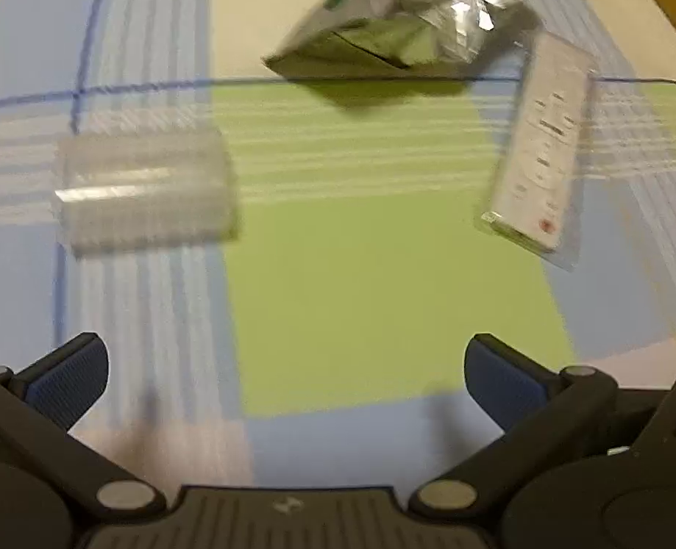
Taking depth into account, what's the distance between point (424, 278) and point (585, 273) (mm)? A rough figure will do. I get 87 mm.
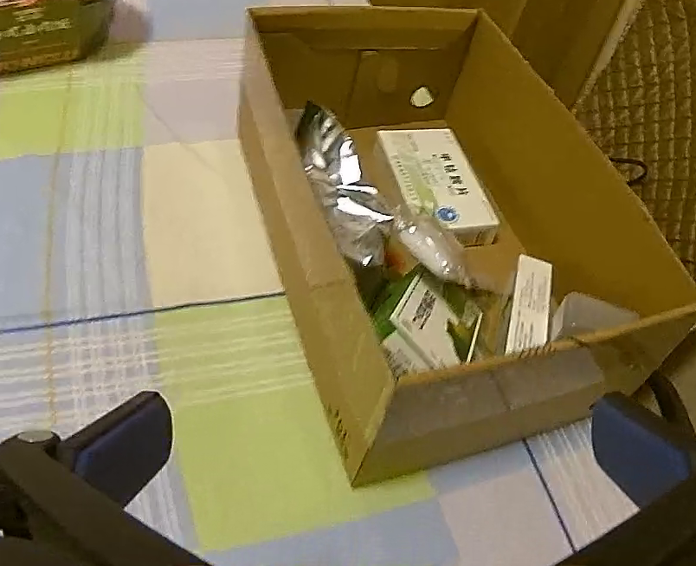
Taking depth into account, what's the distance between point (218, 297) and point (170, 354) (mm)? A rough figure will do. I get 57 mm.
